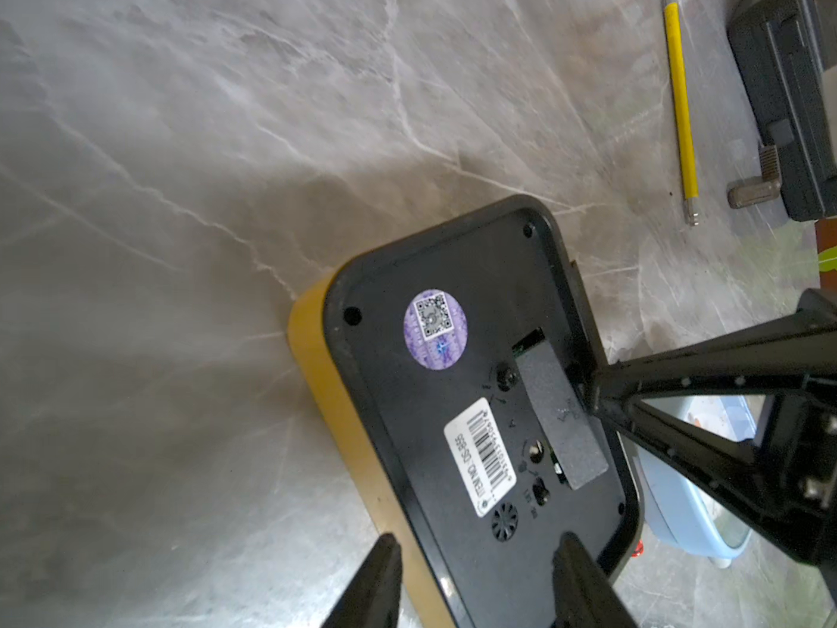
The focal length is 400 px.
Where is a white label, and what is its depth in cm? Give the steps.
Position in the image: (472, 431)
Opposite edges: (463, 411), (499, 500)
Size in the image = √((499 - 463)² + (500 - 411)²) = 96 px
Real size ≈ 3.1 cm
Depth = focal length × real size / size in the image = 400 × 3.1 / 96 = 12.9 cm
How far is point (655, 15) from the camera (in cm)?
30.5
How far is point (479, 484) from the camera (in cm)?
13.1
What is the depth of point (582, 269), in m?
0.23
